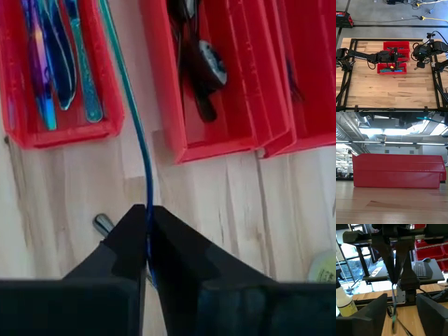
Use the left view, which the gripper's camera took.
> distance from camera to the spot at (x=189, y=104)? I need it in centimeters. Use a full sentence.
From where the picture was taken, the spot at (x=189, y=104) is about 37.8 cm away.
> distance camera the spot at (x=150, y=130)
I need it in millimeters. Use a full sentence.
Looking through the camera, the spot at (x=150, y=130) is about 368 mm away.
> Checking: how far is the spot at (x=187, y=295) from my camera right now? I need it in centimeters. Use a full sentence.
Relative to the camera, the spot at (x=187, y=295) sits at a depth of 6.7 cm.
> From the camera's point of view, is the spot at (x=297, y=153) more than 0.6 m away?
no
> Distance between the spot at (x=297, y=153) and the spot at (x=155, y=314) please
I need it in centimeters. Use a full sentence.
The straight-line distance between the spot at (x=297, y=153) and the spot at (x=155, y=314) is 26.8 cm.
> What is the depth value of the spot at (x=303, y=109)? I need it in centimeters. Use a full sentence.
Looking through the camera, the spot at (x=303, y=109) is about 40.8 cm away.
